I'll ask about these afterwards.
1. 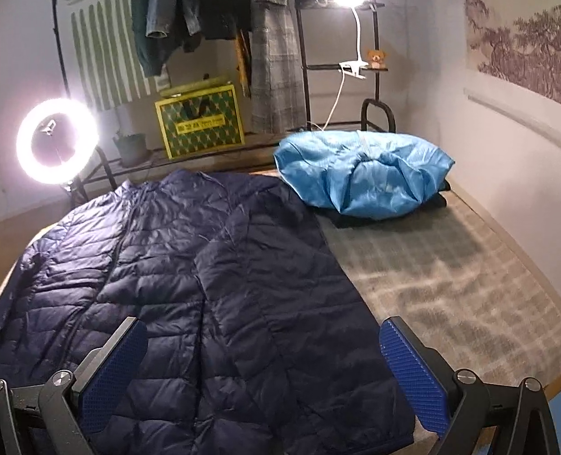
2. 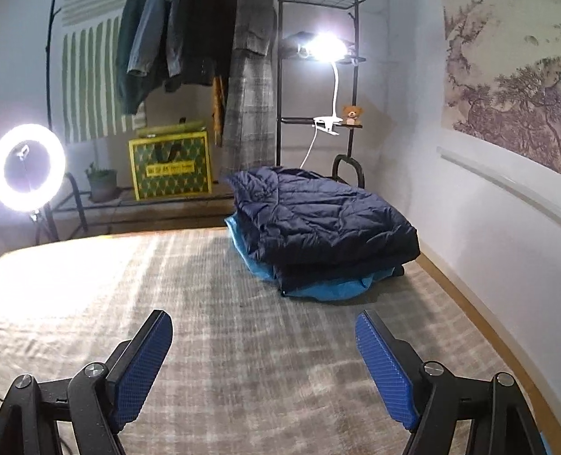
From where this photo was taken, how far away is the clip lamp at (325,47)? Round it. 30 inches
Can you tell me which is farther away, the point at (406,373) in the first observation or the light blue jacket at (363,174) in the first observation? the light blue jacket at (363,174) in the first observation
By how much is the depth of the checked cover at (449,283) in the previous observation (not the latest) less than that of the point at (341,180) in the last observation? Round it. 39 inches
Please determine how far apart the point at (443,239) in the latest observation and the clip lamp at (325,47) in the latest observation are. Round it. 36 inches
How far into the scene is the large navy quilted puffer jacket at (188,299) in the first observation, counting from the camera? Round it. 14 inches
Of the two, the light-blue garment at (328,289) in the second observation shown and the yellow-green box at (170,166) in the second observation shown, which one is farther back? the yellow-green box
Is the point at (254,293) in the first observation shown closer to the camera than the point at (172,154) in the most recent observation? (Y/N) Y
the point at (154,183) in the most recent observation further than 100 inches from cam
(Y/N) N
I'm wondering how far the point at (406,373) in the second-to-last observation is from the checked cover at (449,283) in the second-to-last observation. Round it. 13 inches
